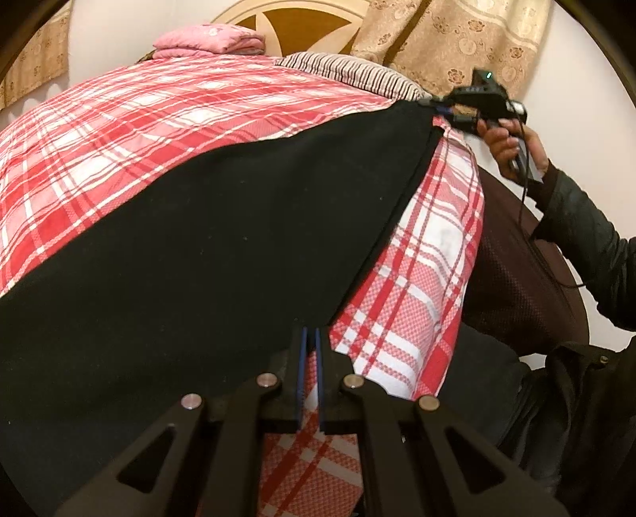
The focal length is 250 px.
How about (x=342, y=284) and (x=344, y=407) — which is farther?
(x=342, y=284)

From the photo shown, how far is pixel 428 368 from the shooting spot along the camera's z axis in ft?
0.52

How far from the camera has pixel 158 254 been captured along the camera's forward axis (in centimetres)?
12.7

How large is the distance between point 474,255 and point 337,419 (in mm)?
242

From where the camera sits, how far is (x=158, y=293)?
0.11 metres

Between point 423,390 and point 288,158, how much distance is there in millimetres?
221

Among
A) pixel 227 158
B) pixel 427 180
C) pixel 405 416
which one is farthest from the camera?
pixel 427 180

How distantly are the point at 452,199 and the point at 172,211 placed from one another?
267 mm

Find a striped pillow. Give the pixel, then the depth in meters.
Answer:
(350,75), 0.678 meters

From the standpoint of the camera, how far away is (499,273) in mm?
219

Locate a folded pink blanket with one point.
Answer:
(210, 38)

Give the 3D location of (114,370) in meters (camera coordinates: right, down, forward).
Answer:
(-0.097, 0.049, 0.083)

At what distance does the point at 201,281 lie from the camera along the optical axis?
127 millimetres

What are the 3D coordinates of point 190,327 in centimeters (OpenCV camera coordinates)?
(-6.1, 2.9, 11.1)

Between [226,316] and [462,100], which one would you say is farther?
[462,100]

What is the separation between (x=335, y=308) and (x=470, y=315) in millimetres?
216

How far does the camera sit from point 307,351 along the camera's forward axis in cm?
12.0

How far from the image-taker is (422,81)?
0.76m

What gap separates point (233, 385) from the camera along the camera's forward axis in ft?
0.34
